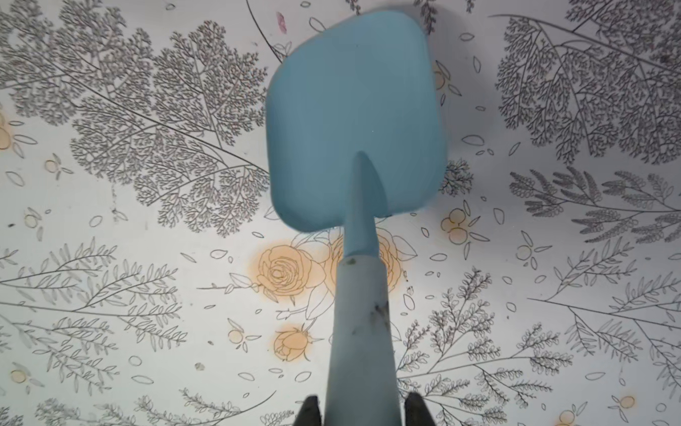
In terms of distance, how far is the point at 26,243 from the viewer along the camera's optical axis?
17.7 centimetres

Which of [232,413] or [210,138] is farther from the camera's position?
[232,413]

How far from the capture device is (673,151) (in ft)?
0.536

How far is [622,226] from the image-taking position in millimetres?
171

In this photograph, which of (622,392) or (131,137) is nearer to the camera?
(131,137)

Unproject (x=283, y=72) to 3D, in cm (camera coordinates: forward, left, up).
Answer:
(15.5, 2.5, 5.9)

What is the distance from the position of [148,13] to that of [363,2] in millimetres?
95

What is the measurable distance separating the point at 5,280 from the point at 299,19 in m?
0.190

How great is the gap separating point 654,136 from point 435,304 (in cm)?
13.6

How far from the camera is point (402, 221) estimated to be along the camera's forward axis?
0.566 feet

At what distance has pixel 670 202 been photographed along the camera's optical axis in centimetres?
16.8

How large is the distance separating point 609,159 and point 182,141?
0.691 feet

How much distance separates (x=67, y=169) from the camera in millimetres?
170

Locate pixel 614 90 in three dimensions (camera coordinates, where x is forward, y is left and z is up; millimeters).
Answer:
(158, -133, 55)

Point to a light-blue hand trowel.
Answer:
[355, 120]

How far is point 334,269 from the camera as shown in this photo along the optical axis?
17.8cm

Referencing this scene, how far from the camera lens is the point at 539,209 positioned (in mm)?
170
